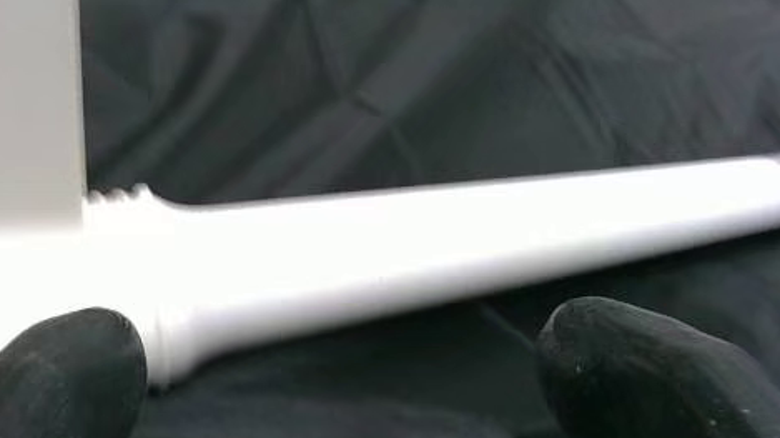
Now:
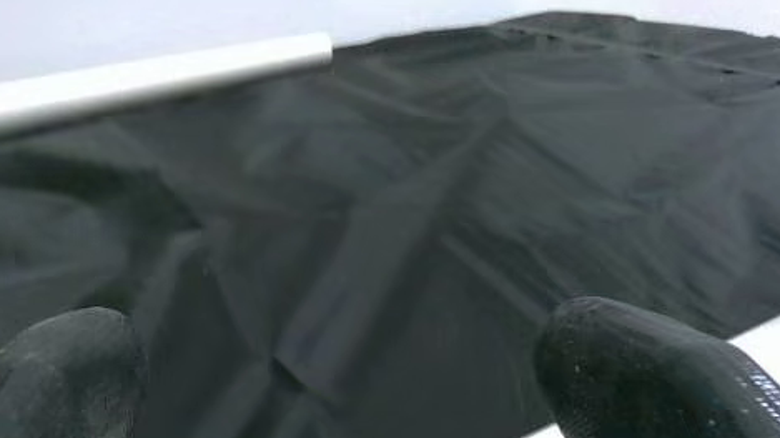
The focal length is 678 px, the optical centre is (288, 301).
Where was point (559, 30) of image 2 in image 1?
out of view
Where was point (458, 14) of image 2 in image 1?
out of view
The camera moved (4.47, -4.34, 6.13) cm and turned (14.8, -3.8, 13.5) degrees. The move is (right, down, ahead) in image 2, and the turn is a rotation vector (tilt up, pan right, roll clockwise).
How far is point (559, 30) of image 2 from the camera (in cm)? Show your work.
In image 1: out of view, so can't triangulate
Estimated depth ≈ 80.2 cm
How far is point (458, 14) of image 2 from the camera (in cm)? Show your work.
In image 1: out of view, so can't triangulate
Estimated depth ≈ 82.0 cm
